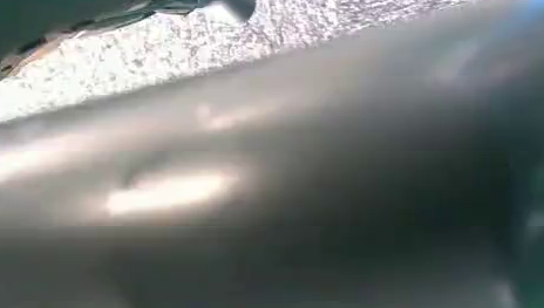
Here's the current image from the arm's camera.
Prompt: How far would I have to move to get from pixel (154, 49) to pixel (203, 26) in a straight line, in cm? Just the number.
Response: 6.3

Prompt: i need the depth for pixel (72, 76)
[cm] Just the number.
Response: 61.4

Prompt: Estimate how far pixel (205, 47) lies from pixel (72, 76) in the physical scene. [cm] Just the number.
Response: 17.3

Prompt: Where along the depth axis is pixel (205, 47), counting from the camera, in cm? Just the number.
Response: 55.5

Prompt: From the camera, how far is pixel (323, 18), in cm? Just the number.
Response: 51.1

